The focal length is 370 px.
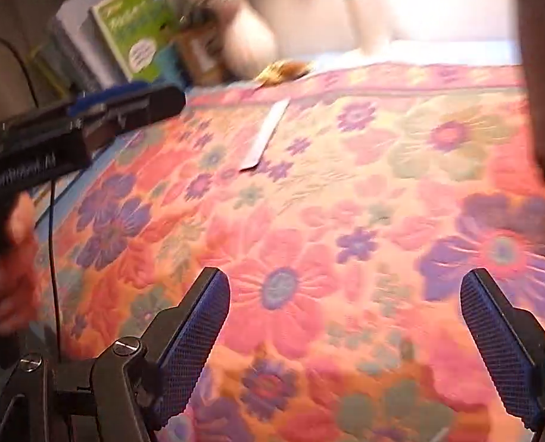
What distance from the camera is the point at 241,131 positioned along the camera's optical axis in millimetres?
476

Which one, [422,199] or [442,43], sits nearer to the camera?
[422,199]

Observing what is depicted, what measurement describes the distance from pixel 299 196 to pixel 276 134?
0.413ft

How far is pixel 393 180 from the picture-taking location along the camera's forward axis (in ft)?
0.998

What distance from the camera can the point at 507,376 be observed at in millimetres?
72

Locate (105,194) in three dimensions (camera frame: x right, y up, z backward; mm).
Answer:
(-251, 33, -507)

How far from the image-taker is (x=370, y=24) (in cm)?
43.6

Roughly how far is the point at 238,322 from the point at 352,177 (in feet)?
0.541

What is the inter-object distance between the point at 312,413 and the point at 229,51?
1.824ft

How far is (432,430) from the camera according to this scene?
0.161 meters

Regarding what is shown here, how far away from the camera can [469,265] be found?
0.216 metres

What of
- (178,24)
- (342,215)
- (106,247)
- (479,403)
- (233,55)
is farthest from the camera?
(178,24)

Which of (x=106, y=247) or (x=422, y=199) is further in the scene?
(x=106, y=247)

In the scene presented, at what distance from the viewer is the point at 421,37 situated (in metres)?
0.479

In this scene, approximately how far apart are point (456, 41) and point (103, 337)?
59.6 cm

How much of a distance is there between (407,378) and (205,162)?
352 mm

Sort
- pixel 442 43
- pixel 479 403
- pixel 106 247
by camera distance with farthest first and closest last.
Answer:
pixel 442 43 > pixel 106 247 > pixel 479 403

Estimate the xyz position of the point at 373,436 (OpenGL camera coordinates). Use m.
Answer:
(0.050, -0.123, -0.174)

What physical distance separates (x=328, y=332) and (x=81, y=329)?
0.257 metres

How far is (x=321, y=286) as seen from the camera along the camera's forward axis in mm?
262

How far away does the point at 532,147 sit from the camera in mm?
227

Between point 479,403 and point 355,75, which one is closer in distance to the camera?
point 479,403

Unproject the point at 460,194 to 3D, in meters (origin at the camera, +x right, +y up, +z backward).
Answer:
(0.147, 0.018, -0.259)
